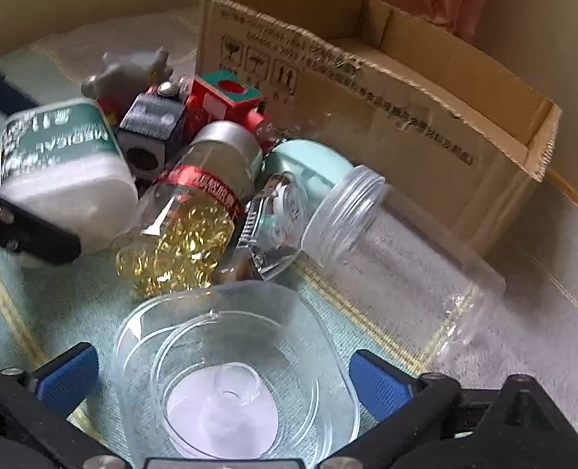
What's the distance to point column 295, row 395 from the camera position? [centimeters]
14.2cm.

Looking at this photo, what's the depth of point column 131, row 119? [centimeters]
17.7cm.

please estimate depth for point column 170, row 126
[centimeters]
18.1cm.

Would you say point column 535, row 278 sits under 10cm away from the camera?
Nope.

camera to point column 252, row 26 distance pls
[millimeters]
237mm.

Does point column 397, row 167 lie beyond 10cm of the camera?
Yep.

